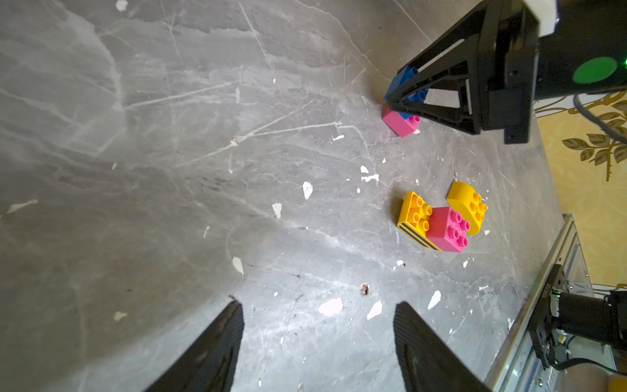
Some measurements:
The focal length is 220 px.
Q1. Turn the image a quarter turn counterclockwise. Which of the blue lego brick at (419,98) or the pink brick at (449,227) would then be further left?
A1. the blue lego brick

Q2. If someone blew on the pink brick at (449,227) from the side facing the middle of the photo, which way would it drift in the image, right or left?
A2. right

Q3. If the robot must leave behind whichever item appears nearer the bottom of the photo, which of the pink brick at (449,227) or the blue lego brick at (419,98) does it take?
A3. the blue lego brick

